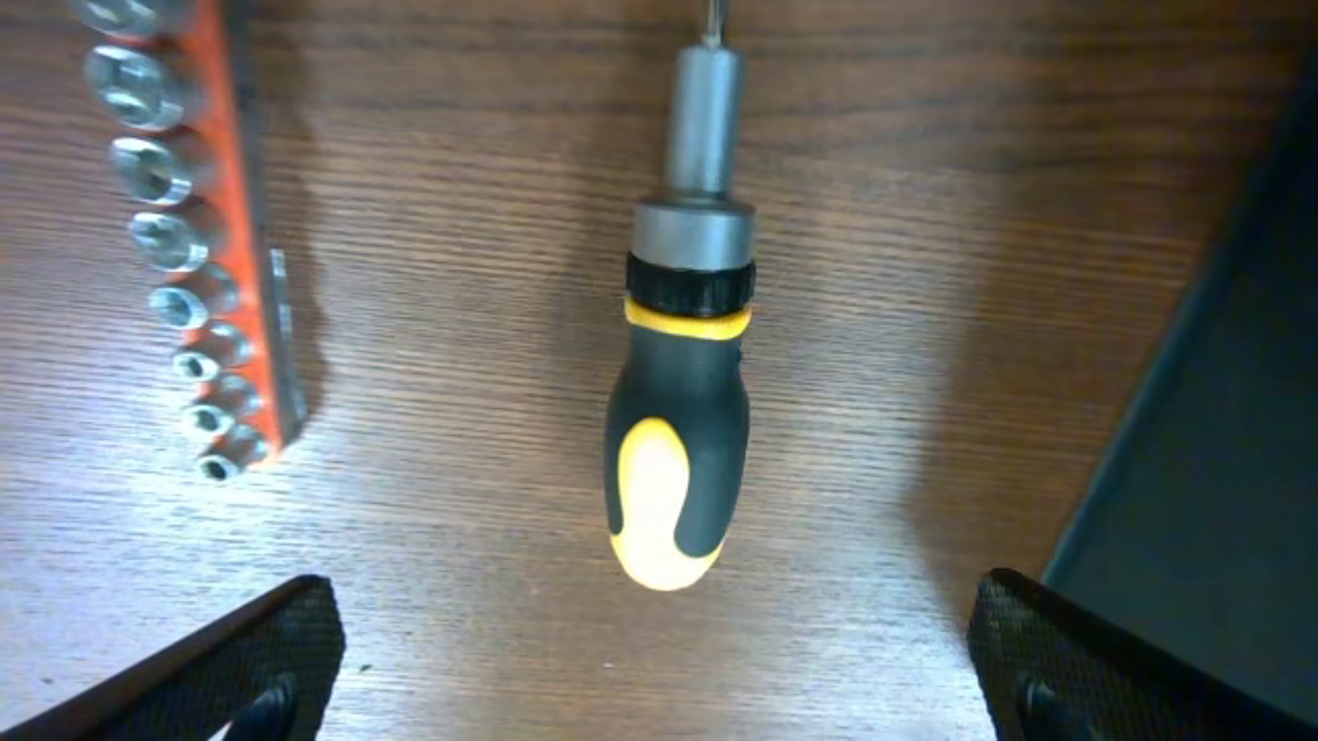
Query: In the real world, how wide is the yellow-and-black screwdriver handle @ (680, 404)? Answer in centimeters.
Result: 2.7 centimeters, roughly.
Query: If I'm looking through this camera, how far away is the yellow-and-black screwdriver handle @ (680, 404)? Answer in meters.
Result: The depth is 0.125 meters.
